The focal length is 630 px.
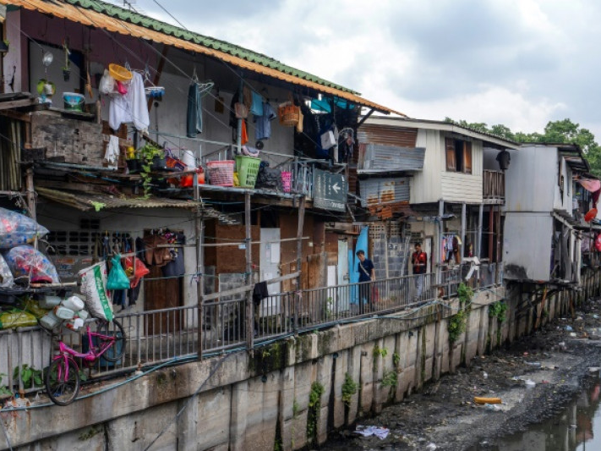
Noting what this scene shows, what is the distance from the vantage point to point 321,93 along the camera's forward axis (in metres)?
16.7

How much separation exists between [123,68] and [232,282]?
229 inches

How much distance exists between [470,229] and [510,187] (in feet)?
8.14

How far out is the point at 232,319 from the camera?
13.8 m

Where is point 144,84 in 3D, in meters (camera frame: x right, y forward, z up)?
(-3.00, 12.36, 2.72)

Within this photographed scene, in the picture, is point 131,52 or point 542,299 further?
point 542,299

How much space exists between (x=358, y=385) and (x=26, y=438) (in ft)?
29.0

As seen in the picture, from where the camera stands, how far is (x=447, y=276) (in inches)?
806

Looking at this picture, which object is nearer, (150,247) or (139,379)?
(139,379)

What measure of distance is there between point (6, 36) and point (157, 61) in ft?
10.2

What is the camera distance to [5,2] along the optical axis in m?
9.25

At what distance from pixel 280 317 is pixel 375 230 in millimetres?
8586

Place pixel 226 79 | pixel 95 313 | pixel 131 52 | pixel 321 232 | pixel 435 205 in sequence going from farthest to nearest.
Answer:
pixel 435 205, pixel 321 232, pixel 226 79, pixel 131 52, pixel 95 313

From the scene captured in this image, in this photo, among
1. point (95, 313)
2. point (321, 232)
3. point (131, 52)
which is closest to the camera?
point (95, 313)

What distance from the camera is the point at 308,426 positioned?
13920 mm

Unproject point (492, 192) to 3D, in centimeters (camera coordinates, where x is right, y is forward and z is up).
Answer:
(764, 2474, 131)

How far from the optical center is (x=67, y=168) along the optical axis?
33.1ft

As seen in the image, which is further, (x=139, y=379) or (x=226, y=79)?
(x=226, y=79)

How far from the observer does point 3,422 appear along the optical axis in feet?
26.6

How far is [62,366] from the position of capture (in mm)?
8827

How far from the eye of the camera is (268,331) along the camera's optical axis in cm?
1312

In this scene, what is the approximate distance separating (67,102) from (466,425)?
1172 centimetres

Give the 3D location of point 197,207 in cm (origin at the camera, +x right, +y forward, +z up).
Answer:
(-183, 1136, 32)
